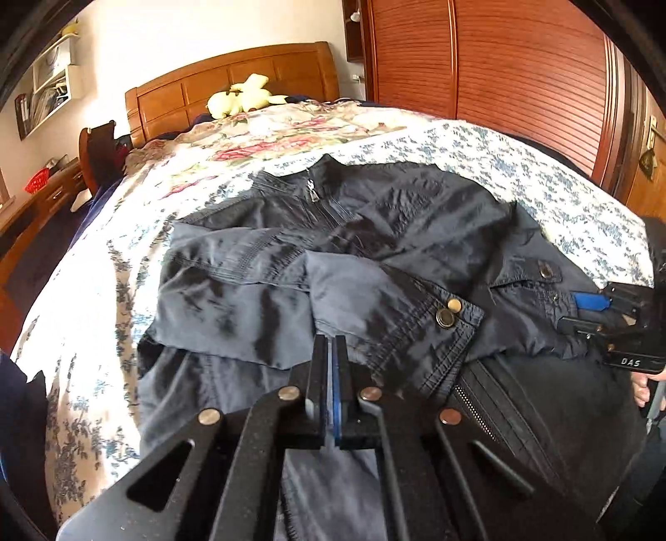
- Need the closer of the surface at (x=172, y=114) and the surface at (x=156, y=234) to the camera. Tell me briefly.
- The surface at (x=156, y=234).
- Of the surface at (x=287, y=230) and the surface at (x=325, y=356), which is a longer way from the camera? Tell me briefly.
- The farther one is the surface at (x=287, y=230).
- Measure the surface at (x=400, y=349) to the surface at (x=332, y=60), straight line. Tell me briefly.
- About 2007 millimetres, straight-line.
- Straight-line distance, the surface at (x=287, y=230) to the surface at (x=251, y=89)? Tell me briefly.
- Around 1457 millimetres, point to point.
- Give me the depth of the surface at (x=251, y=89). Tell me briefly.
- 1194 millimetres.
